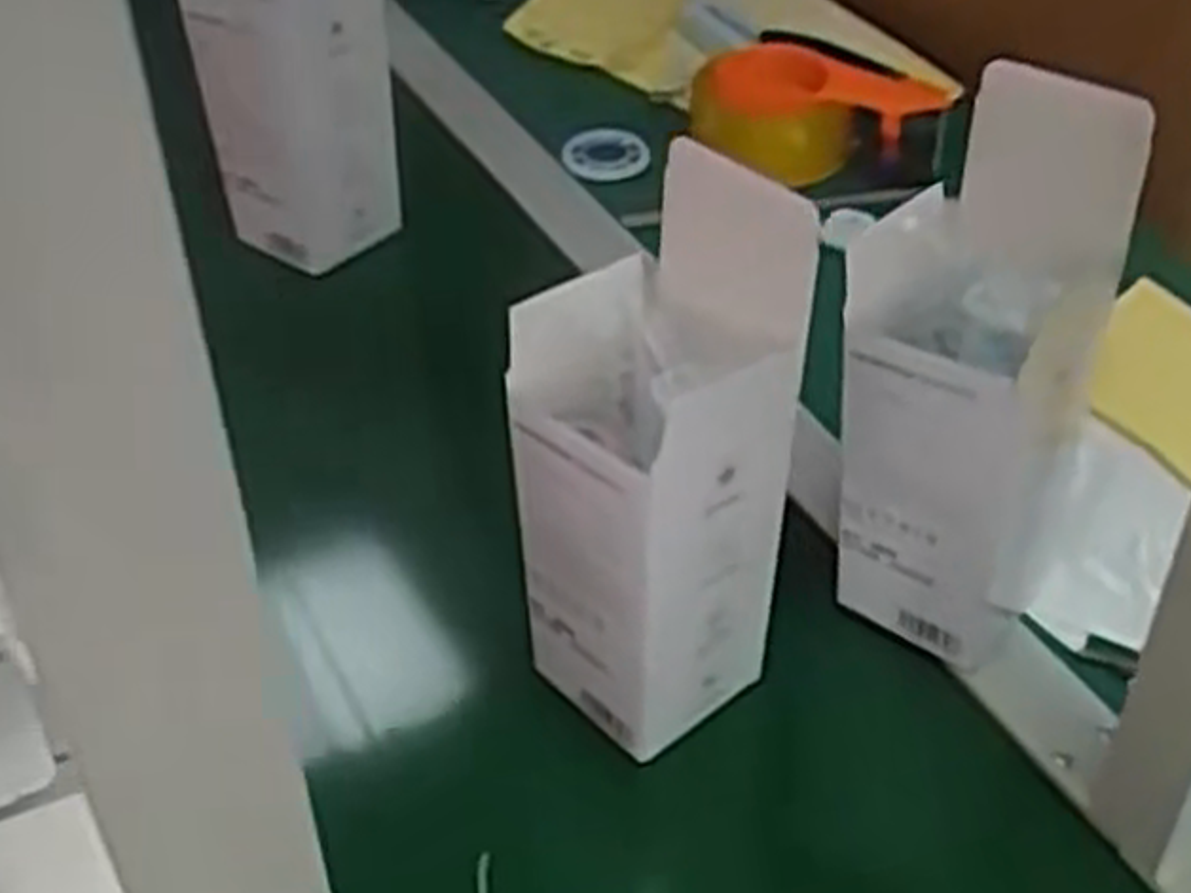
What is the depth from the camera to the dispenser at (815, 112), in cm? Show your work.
Opposite edges: (691, 131), (952, 97)
True size across the line of sight: about 17.9 cm
Size in the image = sqrt((952 - 691)^2 + (131 - 97)^2) = 263 px
Focal length: about 1490 px
Distance = focal length * true size / size in the image = 1490 * 17.9 / 263 = 101.4 cm
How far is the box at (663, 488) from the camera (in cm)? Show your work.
Opposite edges: (690, 138), (612, 741)
True size across the line of sight: about 23.7 cm
Size in the image = sqrt((690 - 612)^2 + (741 - 138)^2) = 608 px
Distance = focal length * true size / size in the image = 1490 * 23.7 / 608 = 58.1 cm
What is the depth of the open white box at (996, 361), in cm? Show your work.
Opposite edges: (1035, 65), (885, 631)
True size across the line of sight: about 24.6 cm
Size in the image = sqrt((1035 - 885)^2 + (631 - 65)^2) = 586 px
Distance = focal length * true size / size in the image = 1490 * 24.6 / 586 = 62.5 cm
